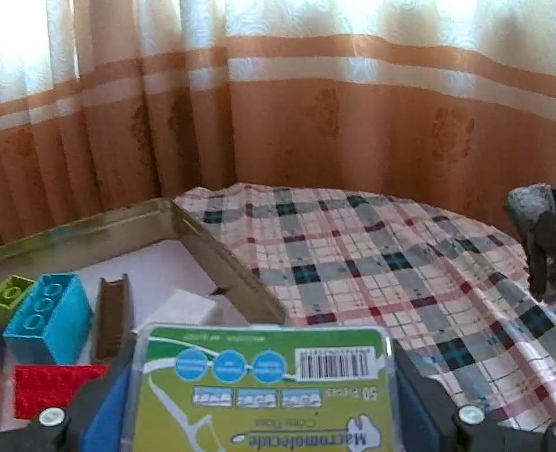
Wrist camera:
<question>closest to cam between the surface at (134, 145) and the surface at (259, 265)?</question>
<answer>The surface at (259, 265), it seems.</answer>
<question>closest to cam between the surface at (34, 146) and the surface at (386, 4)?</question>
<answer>The surface at (386, 4), it seems.</answer>
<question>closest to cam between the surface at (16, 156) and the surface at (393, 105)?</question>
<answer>The surface at (393, 105), it seems.</answer>
